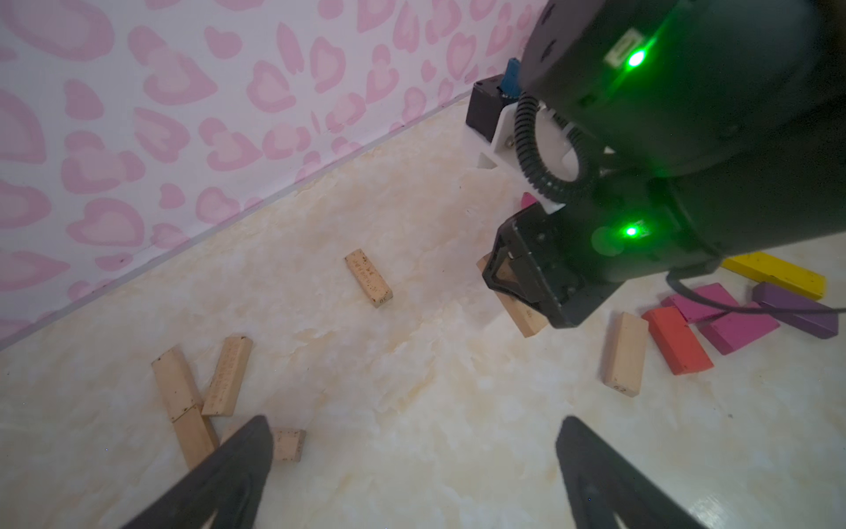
In this picture, the orange block at pixel x=683, y=351 is positioned, with respect to the plain wooden block at pixel x=221, y=397, to the right.
The horizontal direction the magenta block at pixel x=732, y=331 must move in the image to reach the plain wooden block at pixel x=221, y=397 is left.
